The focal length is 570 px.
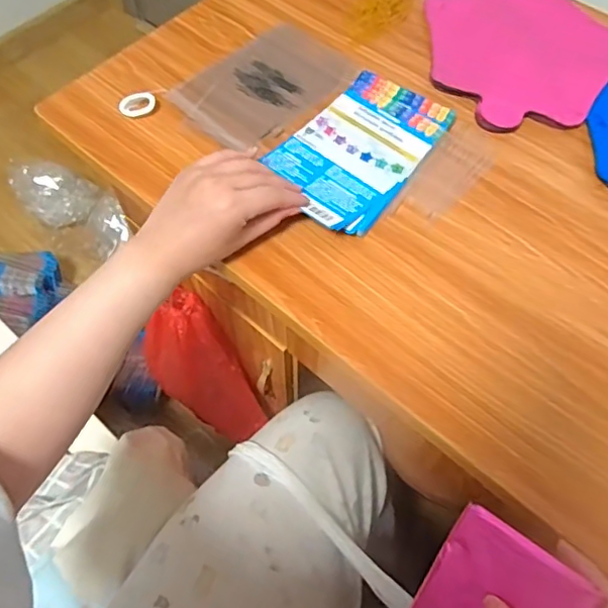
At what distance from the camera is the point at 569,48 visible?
0.62 m

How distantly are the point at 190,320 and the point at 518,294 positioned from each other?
43.7 cm

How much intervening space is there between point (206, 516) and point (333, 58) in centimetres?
53.0

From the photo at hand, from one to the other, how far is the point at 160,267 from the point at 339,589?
0.41 metres

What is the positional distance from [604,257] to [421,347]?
20.0 centimetres

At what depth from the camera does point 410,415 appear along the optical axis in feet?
1.45

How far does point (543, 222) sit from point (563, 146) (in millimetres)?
102

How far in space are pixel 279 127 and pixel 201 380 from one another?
433 millimetres

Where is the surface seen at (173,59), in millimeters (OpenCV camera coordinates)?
(-151, -283, 641)

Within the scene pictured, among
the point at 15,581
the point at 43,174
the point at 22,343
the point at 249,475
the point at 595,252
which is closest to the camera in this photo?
the point at 15,581

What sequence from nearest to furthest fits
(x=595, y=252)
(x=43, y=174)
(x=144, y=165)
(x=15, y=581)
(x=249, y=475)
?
(x=15, y=581) → (x=595, y=252) → (x=144, y=165) → (x=249, y=475) → (x=43, y=174)

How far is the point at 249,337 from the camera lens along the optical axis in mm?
739

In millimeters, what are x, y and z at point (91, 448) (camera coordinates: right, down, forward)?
(-286, 193, 781)

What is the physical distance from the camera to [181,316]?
756 mm

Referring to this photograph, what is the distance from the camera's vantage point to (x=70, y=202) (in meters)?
1.40

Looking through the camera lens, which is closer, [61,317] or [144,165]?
[61,317]

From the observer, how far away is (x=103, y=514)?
69.1 cm

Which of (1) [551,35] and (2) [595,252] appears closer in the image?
(2) [595,252]

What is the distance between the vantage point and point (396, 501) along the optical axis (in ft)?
2.66

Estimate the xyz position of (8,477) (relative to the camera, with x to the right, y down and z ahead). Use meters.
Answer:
(-0.218, 0.127, 0.429)

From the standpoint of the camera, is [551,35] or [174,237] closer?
[174,237]

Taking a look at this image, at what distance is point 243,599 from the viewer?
1.869 ft

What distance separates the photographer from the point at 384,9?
67.9 cm
